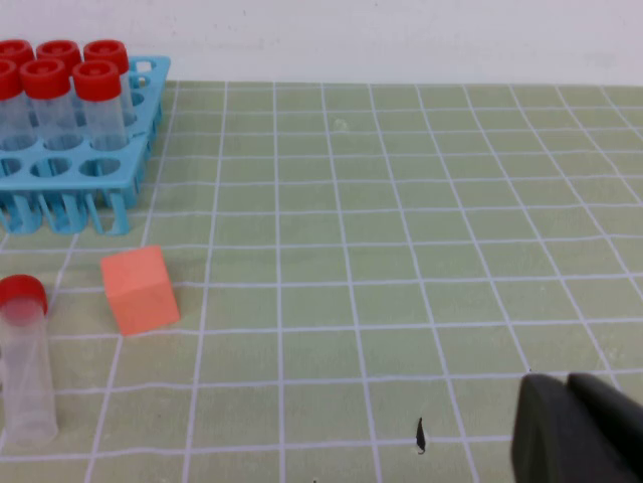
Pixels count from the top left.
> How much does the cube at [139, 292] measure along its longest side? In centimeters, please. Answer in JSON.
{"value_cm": 4.7}
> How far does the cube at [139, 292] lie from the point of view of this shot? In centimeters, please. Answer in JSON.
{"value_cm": 33.8}
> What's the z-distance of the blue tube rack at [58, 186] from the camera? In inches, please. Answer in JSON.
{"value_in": 15.1}
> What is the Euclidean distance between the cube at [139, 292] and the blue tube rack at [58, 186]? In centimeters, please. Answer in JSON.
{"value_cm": 9.9}
